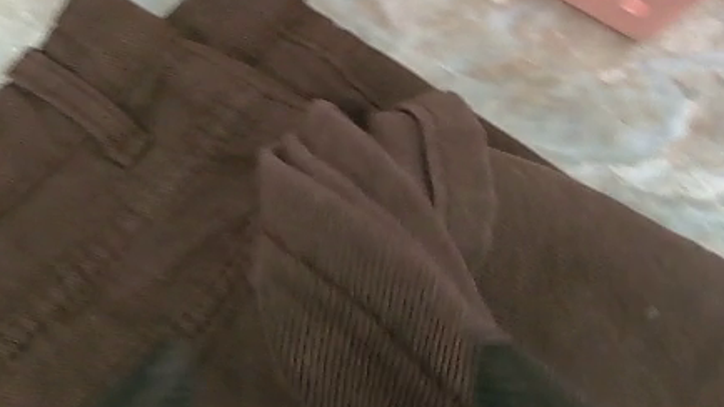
Q: Sideways adjustment for the brown cloth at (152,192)? Report lengths in inches. Return JSON. Use signs: + is right.
A: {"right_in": -2.2}
Q: find the forward offset of the brown cloth from the fingertips along the approach axis
Report lengths in inches. Return JSON.
A: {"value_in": 4.4}
